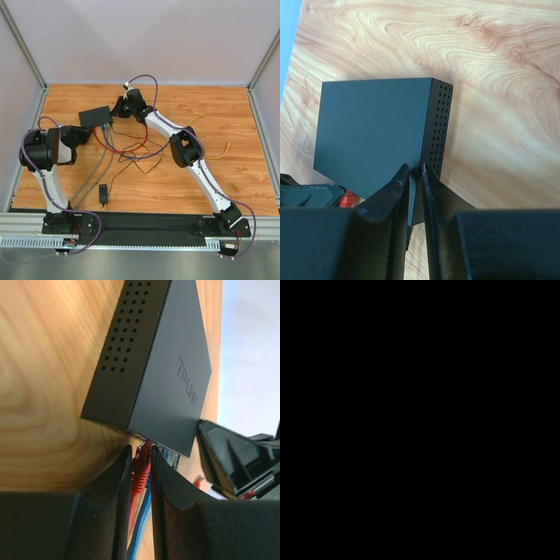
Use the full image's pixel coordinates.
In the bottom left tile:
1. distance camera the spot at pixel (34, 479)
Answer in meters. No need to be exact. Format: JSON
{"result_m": 0.09}
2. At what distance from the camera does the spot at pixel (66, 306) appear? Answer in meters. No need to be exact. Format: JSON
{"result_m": 0.08}
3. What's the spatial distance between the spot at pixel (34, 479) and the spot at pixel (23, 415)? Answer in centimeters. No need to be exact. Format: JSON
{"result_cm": 3}
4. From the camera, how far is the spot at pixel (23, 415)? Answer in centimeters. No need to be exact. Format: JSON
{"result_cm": 8}
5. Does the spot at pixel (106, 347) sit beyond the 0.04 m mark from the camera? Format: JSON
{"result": true}
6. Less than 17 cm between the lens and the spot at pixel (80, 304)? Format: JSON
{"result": true}
